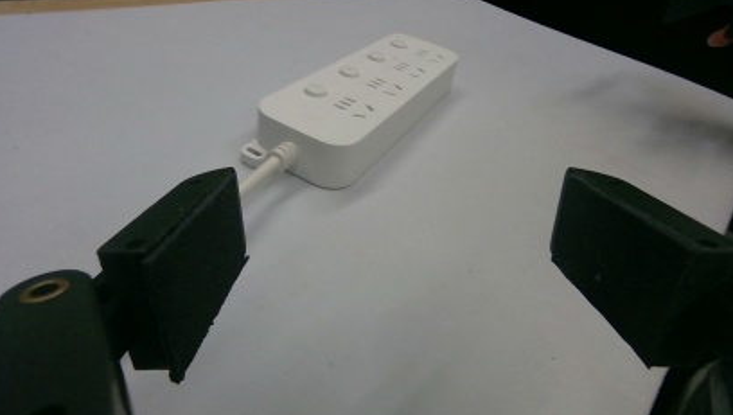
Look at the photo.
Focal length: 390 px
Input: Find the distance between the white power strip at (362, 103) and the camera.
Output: Around 25.7cm
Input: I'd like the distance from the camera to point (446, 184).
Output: Around 25.6cm
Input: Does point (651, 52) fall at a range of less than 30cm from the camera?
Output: Nope
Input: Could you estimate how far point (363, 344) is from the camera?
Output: Around 16.3cm
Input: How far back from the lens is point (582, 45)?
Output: Around 55.5cm
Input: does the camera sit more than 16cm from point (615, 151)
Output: Yep
